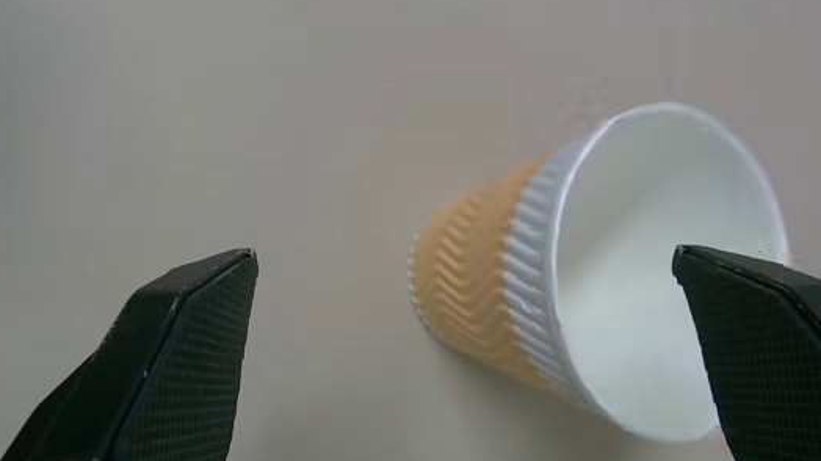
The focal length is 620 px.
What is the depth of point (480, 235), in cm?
16.6
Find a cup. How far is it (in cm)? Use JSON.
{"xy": [541, 273], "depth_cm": 13.6}
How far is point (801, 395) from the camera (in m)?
0.070
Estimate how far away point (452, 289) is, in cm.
17.8
